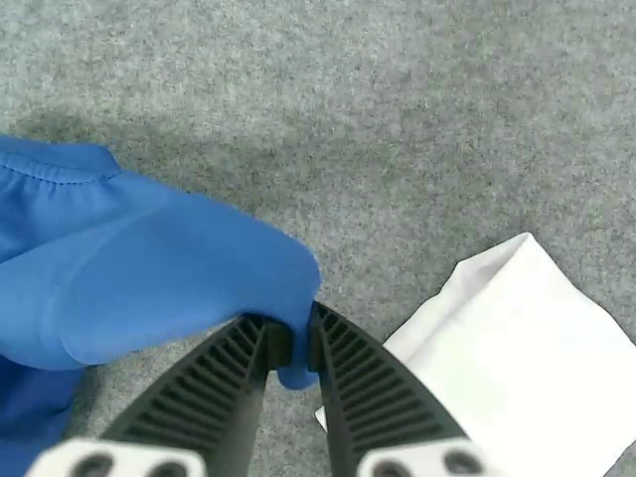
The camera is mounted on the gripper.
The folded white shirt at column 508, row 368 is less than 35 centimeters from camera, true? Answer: Yes
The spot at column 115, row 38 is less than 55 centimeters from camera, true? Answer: Yes
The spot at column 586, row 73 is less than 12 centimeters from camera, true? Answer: No
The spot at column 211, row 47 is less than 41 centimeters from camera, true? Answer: Yes
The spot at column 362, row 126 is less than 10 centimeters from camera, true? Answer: No
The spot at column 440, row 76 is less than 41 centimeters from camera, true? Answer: Yes
